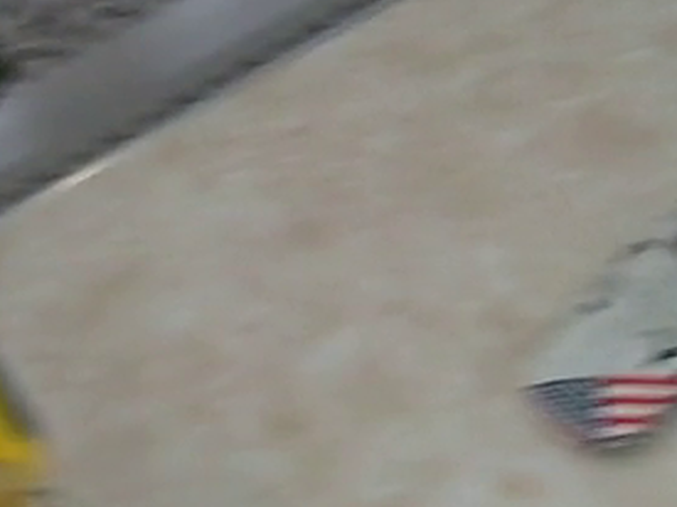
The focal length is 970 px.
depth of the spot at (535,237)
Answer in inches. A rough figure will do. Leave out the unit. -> 20
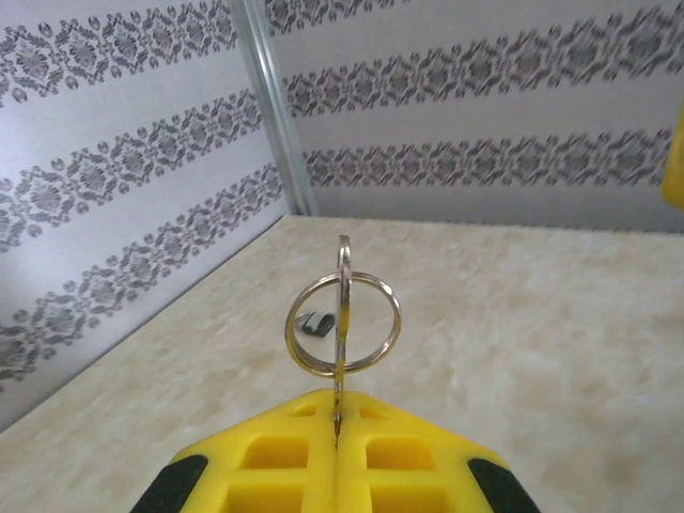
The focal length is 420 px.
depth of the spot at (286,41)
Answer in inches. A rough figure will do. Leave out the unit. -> 27
